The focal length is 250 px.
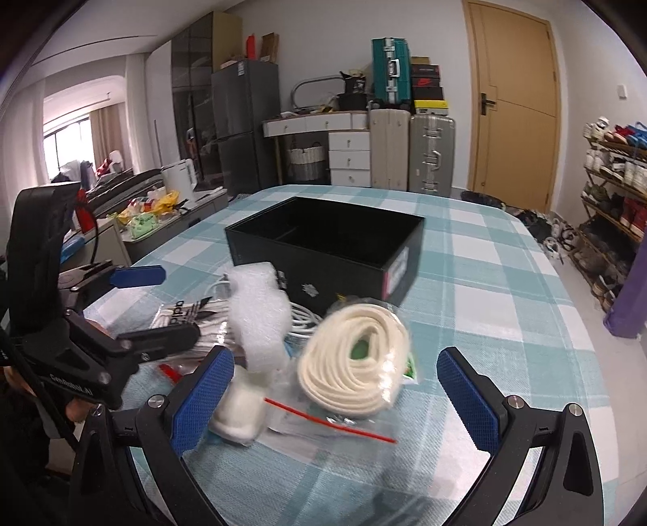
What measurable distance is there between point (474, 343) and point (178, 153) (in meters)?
3.52

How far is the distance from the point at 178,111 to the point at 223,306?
3404 mm

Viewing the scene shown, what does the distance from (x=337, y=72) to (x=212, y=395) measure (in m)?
2.58

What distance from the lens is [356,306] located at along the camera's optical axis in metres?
0.17

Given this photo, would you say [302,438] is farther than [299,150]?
No

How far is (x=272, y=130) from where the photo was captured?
75.60 inches

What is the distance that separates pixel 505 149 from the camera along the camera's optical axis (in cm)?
163.4

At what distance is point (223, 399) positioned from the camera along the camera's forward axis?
12.9 cm

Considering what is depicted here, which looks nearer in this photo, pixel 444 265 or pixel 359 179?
pixel 444 265

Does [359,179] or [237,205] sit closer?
[237,205]

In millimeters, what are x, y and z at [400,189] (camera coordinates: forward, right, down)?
(1850, 518, -727)

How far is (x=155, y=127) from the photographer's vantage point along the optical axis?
2.25m

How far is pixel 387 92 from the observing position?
1444 mm

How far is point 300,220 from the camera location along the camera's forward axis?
0.31m

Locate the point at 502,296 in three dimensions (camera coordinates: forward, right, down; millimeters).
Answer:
(245, 196, 19)

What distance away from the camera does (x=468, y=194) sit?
1.15m

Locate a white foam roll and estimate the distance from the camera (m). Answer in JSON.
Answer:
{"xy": [260, 307], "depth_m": 0.144}

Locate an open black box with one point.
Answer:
(323, 246)

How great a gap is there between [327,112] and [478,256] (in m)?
1.94
